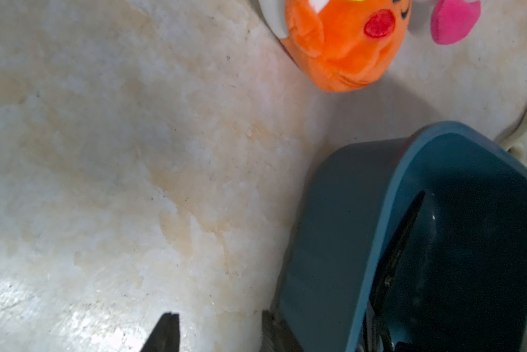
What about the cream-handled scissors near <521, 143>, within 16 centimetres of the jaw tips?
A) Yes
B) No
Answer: B) No
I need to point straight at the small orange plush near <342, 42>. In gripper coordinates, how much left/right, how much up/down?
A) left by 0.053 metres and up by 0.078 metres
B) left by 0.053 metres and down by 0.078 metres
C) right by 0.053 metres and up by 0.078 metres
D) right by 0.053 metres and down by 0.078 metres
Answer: C) right by 0.053 metres and up by 0.078 metres
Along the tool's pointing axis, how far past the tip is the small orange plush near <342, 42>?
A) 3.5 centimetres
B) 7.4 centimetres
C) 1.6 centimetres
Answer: B) 7.4 centimetres
